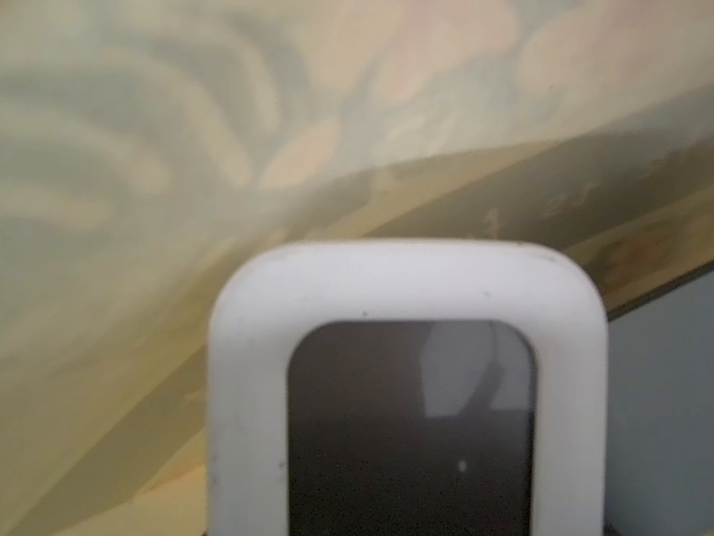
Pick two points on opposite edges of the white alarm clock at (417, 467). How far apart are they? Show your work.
Physical size: about 6.1 cm
Opposite edges: (209, 467), (604, 467)
Size in pixels = 604 - 209 = 395 px
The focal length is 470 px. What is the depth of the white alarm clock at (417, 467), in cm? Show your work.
Distance from the camera = focal length * physical size / size in pixels = 470 * 6.1 / 395 = 7.3 cm
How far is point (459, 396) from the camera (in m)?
0.073
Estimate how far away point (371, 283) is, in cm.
7.2
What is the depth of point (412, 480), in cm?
7.2
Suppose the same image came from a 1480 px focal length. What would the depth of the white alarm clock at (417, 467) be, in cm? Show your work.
Distance from the camera = focal length * physical size / size in pixels = 1480 * 6.1 / 395 = 22.9 cm
